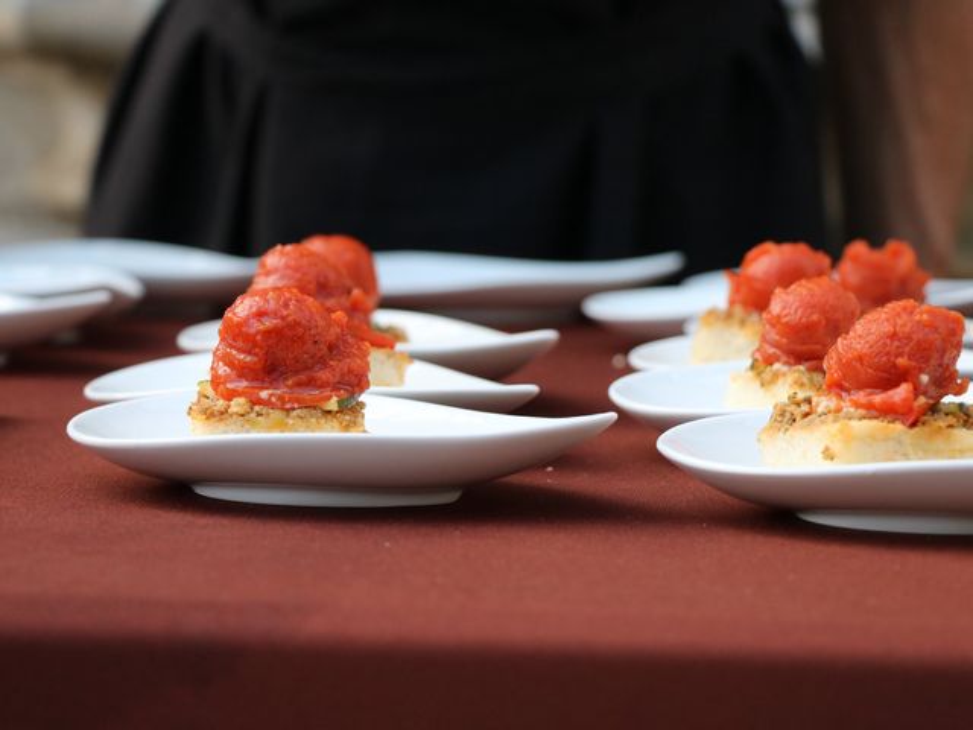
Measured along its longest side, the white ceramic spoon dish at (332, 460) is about 16.5 cm.
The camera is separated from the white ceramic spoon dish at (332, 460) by 76.4 cm.
